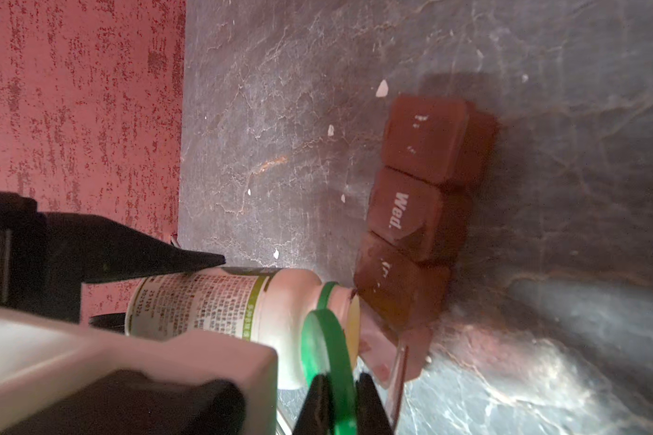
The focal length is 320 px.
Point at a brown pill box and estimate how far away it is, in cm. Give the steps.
Position in the image: (420, 216)
Opposite edges: (369, 203), (465, 234)
Span in the image = sqrt((465 - 369)^2 + (234 - 203)^2) = 101 px
Physical span ≈ 4.2 cm
Distance from the camera = focal length * physical span / span in the image = 320 * 4.2 / 101 = 13.3 cm
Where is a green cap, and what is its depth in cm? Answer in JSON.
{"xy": [329, 359], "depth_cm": 8.9}
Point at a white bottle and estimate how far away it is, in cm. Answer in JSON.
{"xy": [254, 305], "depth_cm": 13.4}
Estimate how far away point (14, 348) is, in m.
0.068
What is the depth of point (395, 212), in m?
0.131
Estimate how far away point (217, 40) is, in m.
0.400
